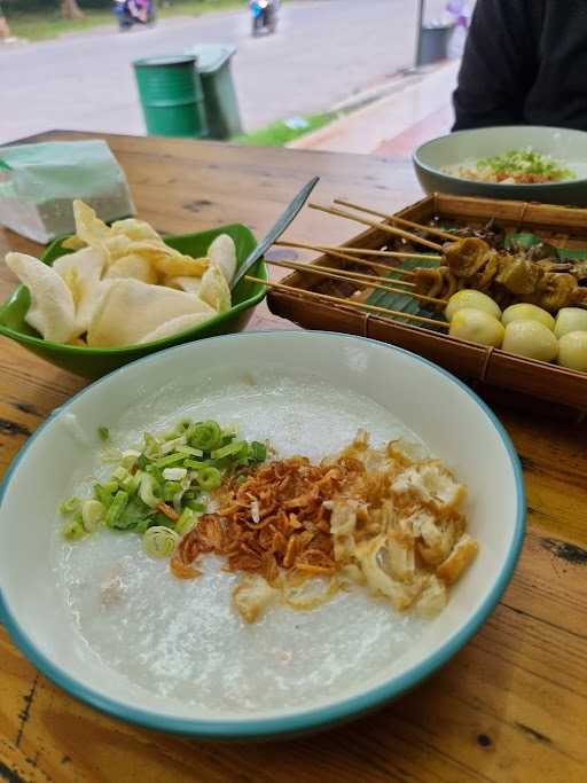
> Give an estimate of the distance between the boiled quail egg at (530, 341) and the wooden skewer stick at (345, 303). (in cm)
~8.9 centimeters
